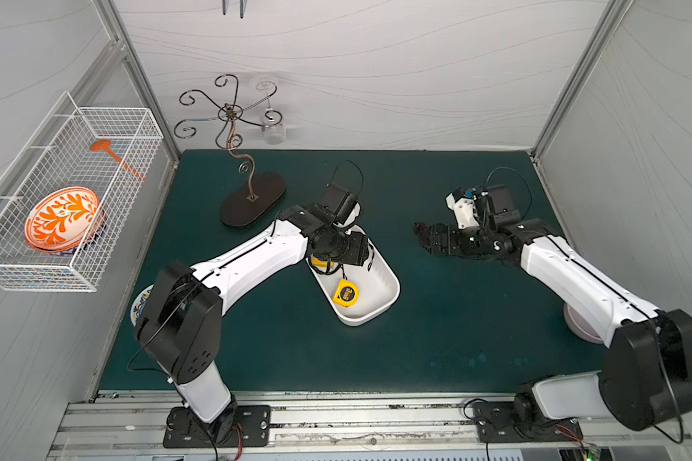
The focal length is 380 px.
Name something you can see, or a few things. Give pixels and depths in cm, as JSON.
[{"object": "aluminium base rail", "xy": [86, 428], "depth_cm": 75.7}, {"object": "white wire basket", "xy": [59, 213], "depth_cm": 64.7}, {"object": "copper wire stand", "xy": [266, 189], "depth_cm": 108.8}, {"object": "glass cup", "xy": [273, 131], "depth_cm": 102.7}, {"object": "orange patterned plate", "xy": [64, 219], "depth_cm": 65.1}, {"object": "orange spatula", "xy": [99, 145], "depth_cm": 79.2}]
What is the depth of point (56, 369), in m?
0.74
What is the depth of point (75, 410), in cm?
77.4
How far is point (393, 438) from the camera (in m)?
0.74
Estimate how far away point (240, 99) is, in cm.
90.6
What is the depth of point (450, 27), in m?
0.95
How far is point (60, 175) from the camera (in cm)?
72.0
